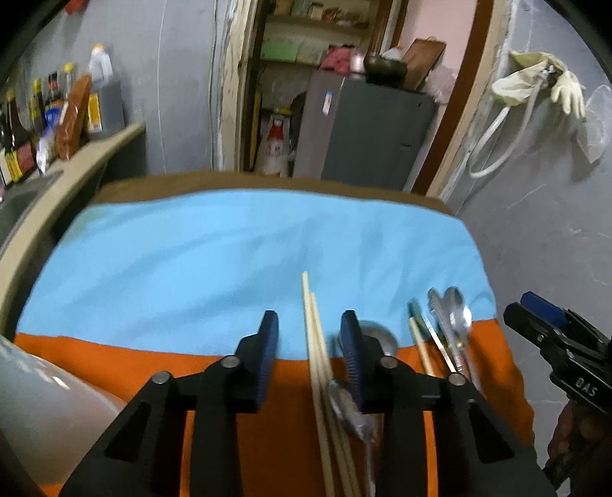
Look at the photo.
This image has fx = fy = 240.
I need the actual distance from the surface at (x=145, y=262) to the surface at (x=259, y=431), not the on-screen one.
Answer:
About 141 millimeters apart.
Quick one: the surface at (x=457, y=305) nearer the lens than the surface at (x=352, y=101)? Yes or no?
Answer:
Yes
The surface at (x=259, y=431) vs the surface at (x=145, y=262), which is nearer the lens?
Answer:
The surface at (x=259, y=431) is nearer the lens.
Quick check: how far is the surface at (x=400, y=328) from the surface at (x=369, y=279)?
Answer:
Best guess: 48 millimeters.
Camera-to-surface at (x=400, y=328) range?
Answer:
Roughly 170 millimeters.
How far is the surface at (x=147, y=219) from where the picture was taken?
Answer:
About 170 millimeters.
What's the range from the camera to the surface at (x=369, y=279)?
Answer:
Depth: 189 millimeters.
